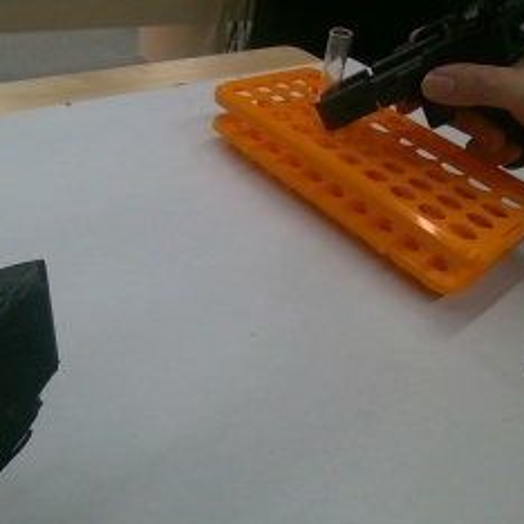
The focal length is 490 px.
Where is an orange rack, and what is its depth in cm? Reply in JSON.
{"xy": [442, 211], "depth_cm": 30.4}
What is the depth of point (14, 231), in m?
0.295
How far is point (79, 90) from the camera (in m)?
0.496
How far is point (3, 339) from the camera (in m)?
0.073
